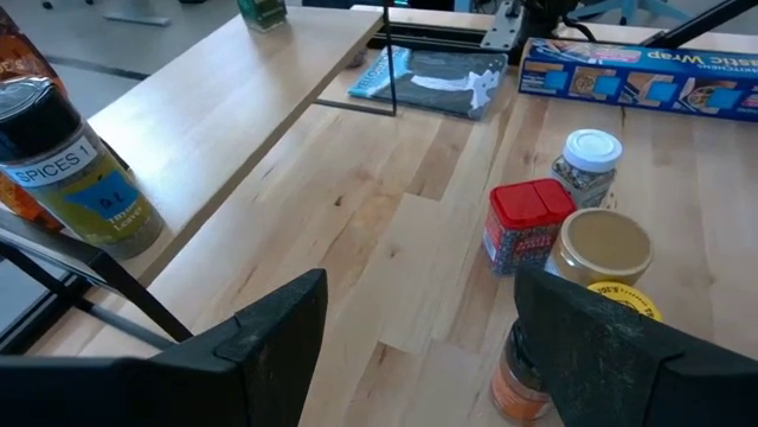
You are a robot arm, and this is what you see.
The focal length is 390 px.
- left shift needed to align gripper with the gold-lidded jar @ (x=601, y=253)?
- No
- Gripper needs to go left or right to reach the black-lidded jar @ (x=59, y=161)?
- Left, no doubt.
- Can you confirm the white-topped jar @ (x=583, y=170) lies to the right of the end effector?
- Yes
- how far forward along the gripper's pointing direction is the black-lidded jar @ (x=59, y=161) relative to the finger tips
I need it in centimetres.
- 8.9 cm in the pointing direction.
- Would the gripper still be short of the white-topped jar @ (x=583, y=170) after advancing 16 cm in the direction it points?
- Yes
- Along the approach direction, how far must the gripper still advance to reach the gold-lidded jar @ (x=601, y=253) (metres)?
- I'd say 0.139 m.
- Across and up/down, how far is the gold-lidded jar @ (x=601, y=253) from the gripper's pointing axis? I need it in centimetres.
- It's 13.8 cm right and 5.6 cm down.
